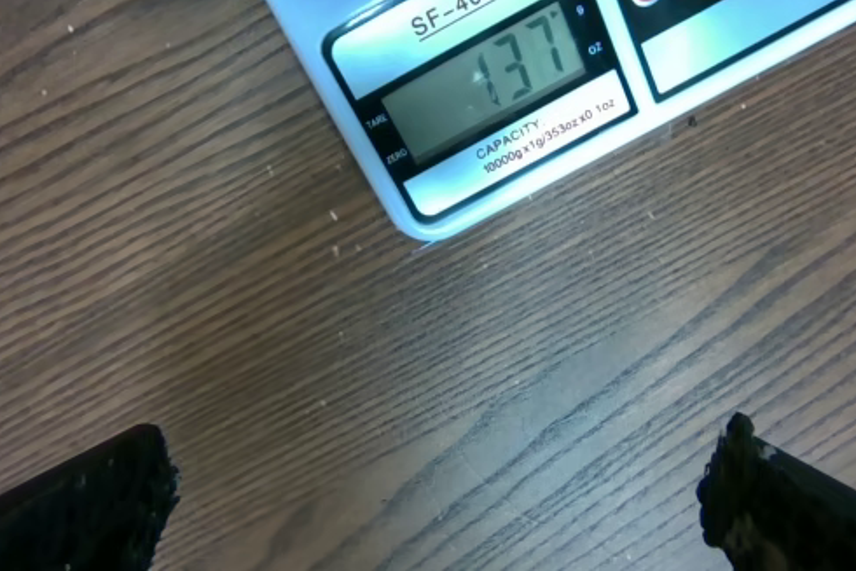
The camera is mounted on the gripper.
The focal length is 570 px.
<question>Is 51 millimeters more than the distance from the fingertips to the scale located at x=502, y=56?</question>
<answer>no</answer>
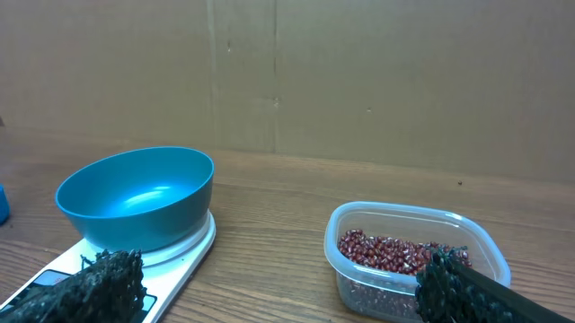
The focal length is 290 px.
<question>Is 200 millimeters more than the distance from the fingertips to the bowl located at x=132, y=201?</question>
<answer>no</answer>
